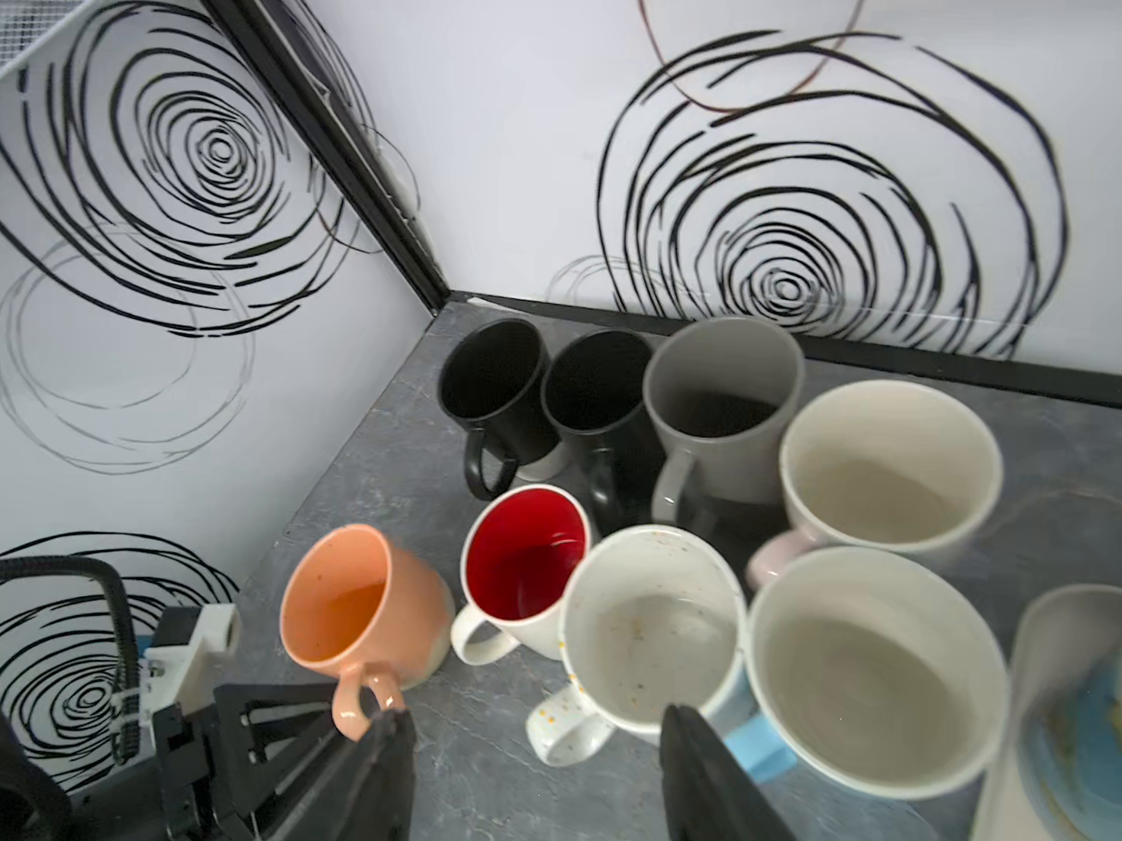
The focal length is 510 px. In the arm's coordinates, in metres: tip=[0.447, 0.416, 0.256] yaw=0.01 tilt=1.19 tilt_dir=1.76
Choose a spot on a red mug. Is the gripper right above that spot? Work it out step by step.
Red mug: pixel (517, 556)
Going straight down, the gripper lands at: (723, 827)
Gap right in the image ≈ -0.099 m
Gap up in the image ≈ 0.145 m
Image right, in the arm's axes = (cos(yaw), sin(yaw)) = (cos(0.01), sin(0.01)) = (1.000, 0.010)
Image up, in the arm's axes = (-sin(yaw), cos(yaw)) = (-0.010, 1.000)
Move = gap right × image right + gap up × image up = -0.099 × (1.000, 0.010) + 0.145 × (-0.010, 1.000) = (-0.100, 0.144) m
Goal = tip + move = (0.447, 0.416) + (-0.100, 0.144) = (0.347, 0.560) m
Length of the move = √((-0.100)² + 0.144²) = 0.175 m
Lined up (within 0.02 m)? 0.175 ≥ 0.02, so no
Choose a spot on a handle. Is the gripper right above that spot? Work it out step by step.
Handle: pixel (350, 707)
Going straight down, the gripper lands at: (723, 827)
Gap right in the image ≈ -0.189 m
Gap up in the image ≈ 0.058 m
Image right, in the arm's axes = (cos(yaw), sin(yaw)) = (cos(0.01), sin(0.01)) = (1.000, 0.010)
Image up, in the arm's axes = (-sin(yaw), cos(yaw)) = (-0.010, 1.000)
Move = gap right × image right + gap up × image up = -0.189 × (1.000, 0.010) + 0.058 × (-0.010, 1.000) = (-0.190, 0.056) m
Goal = tip + move = (0.447, 0.416) + (-0.190, 0.056) = (0.257, 0.472) m
Length of the move = √((-0.190)² + 0.056²) = 0.198 m
Lined up (within 0.02 m)? 0.198 ≥ 0.02, so no
